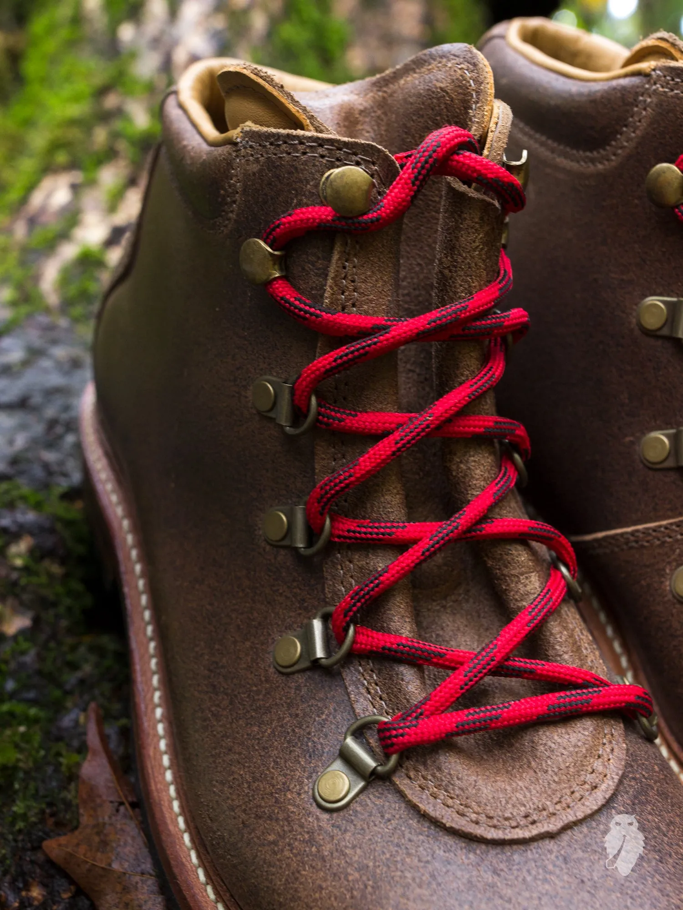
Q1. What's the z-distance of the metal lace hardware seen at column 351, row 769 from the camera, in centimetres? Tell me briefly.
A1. Roughly 34.4 cm.

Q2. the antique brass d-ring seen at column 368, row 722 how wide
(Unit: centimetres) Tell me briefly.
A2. About 1.3 cm, judging by the image.

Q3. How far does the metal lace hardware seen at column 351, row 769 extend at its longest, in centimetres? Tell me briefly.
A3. Roughly 2.9 cm.

